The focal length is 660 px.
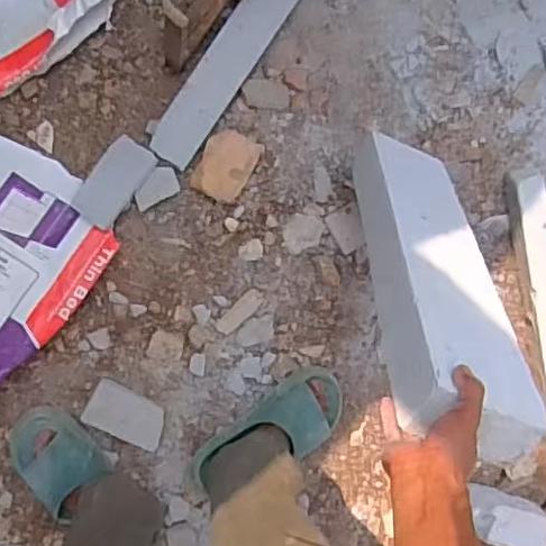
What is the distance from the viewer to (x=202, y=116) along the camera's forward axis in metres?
1.027

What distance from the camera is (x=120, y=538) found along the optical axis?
884 millimetres

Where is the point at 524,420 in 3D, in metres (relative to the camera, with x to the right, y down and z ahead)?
(0.241, 0.142, 0.657)

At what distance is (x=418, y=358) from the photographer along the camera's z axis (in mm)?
673

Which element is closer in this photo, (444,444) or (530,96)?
(444,444)

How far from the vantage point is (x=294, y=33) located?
1063mm

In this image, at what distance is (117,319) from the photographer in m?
1.082

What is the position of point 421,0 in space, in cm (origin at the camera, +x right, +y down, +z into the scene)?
(24.4, -45.0, 110.3)

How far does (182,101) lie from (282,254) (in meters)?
0.301

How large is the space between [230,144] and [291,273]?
0.247 meters

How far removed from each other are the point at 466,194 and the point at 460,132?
110 millimetres

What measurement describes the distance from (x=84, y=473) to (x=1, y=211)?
1.442ft

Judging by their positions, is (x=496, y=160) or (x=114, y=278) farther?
(x=496, y=160)

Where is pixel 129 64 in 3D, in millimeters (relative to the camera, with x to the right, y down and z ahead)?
(-227, -330, 1027)

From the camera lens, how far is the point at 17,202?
0.999m

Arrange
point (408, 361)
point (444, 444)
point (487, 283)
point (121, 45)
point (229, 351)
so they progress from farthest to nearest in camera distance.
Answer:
point (229, 351), point (121, 45), point (487, 283), point (408, 361), point (444, 444)

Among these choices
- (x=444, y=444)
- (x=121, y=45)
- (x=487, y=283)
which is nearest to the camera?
(x=444, y=444)

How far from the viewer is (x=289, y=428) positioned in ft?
3.480

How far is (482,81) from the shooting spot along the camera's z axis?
1.149 m

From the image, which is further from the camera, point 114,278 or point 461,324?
point 114,278

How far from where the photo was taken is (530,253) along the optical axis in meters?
1.167

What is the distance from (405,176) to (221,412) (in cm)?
50.2

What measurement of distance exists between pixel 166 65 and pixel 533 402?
2.368 ft
